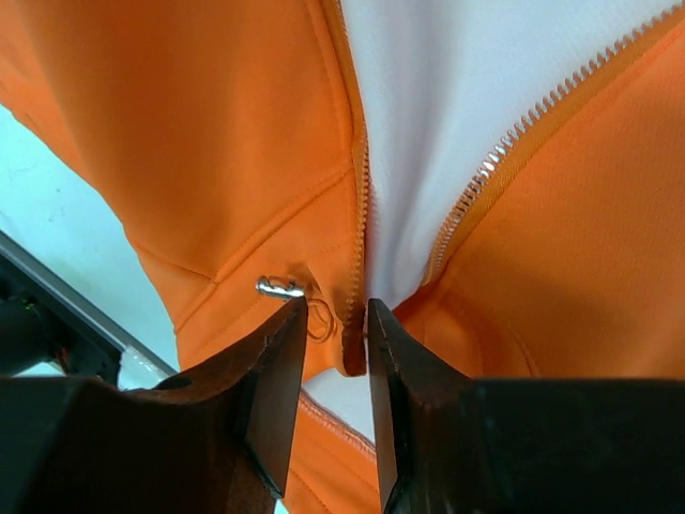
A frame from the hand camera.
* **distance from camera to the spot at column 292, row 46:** 0.16 meters
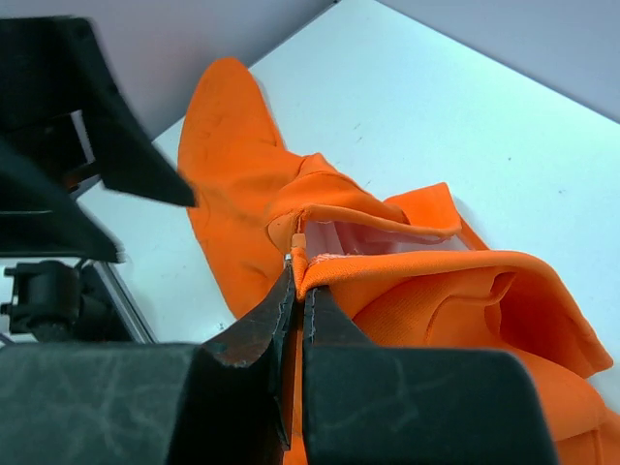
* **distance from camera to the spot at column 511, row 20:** 0.56 meters
